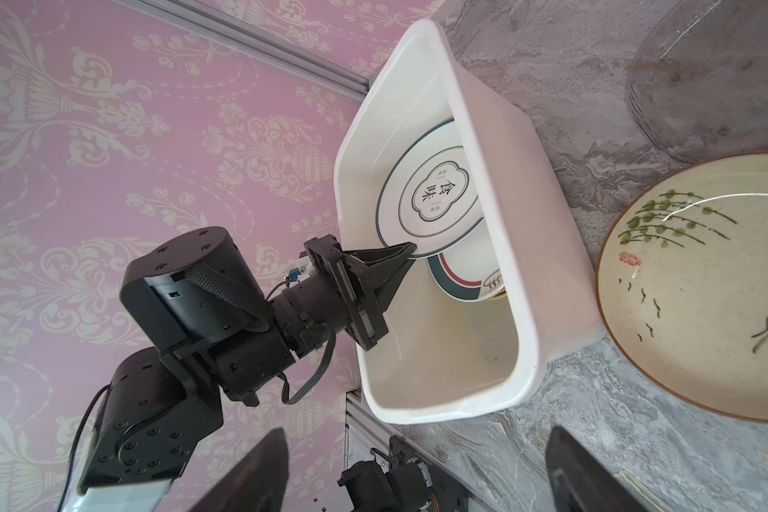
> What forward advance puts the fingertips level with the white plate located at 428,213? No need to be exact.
Still 286 millimeters.
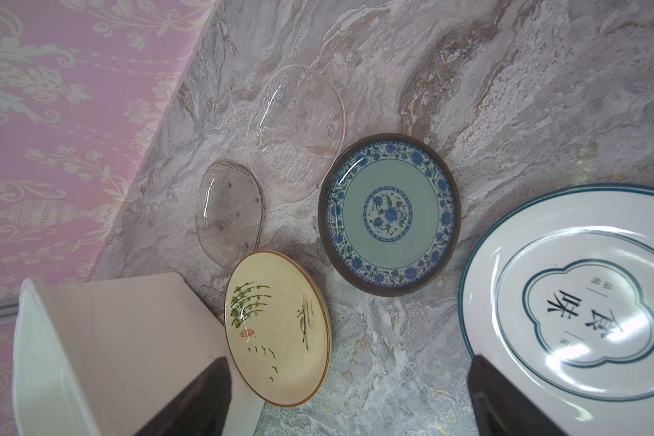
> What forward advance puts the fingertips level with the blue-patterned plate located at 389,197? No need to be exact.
Still 195 millimeters.
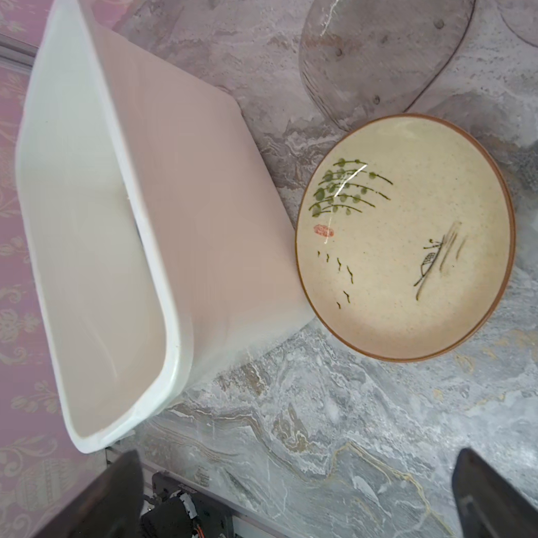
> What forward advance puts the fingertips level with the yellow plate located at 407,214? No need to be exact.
Still 214 millimeters.
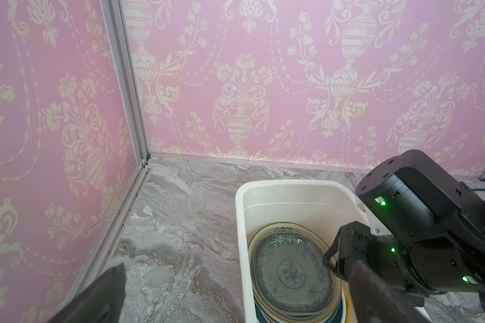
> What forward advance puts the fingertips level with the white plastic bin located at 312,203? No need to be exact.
Still 320 millimeters.
